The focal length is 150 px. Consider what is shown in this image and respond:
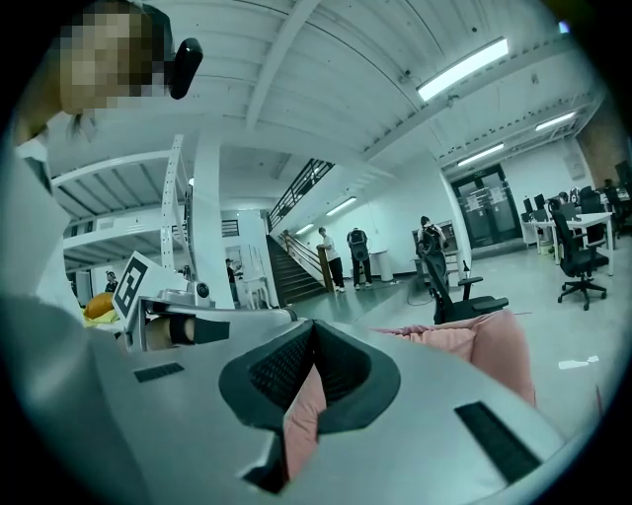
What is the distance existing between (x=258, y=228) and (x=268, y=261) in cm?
85.5

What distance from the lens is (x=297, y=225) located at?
5.015m

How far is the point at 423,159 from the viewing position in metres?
2.533

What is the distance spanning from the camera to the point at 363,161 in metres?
2.362

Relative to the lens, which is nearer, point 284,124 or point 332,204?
point 284,124

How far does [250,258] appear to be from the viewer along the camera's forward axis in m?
3.329

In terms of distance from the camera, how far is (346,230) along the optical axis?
4.384 metres

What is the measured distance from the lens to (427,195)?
8.601 feet

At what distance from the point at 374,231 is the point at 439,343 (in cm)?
368.8

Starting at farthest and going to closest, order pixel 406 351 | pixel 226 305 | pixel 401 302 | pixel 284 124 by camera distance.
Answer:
pixel 401 302 > pixel 284 124 > pixel 226 305 > pixel 406 351

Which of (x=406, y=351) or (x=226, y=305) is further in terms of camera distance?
(x=226, y=305)

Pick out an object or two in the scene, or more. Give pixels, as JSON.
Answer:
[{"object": "orange cushion", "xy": [100, 307]}]

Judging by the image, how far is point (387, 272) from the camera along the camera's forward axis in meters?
3.239

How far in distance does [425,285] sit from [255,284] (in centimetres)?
367.6

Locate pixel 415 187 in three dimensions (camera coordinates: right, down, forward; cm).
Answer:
(218.6, -136.1, 278.7)

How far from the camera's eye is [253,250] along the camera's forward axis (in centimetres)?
334.9

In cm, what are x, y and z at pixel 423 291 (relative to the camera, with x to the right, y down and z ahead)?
(216.2, 85.1, 256.6)

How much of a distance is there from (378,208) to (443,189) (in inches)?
61.85
